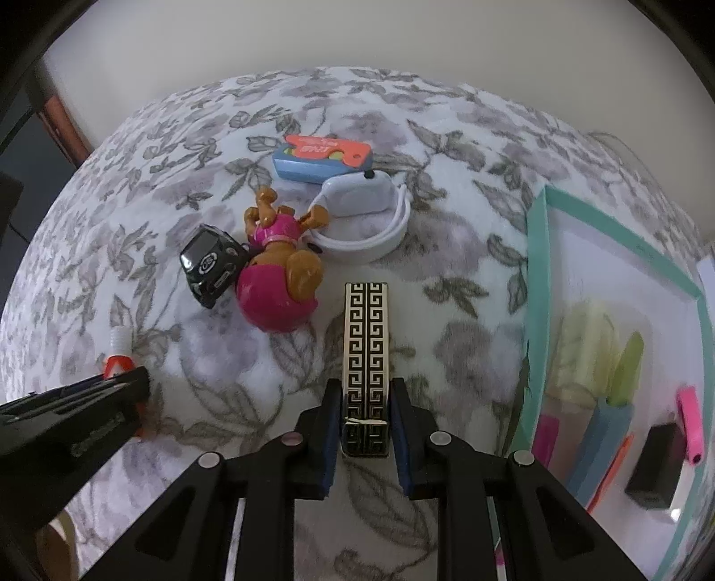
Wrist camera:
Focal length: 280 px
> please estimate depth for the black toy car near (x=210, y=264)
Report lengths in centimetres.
approx. 11 cm
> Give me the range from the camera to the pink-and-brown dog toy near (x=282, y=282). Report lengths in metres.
approx. 0.11 m
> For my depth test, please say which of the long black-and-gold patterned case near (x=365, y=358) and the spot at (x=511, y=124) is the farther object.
the spot at (x=511, y=124)
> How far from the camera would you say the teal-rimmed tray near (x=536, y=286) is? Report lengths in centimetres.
approx. 12 cm
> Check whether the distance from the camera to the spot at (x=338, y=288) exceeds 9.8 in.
no
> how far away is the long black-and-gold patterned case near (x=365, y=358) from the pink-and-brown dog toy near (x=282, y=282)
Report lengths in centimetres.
approx. 5 cm
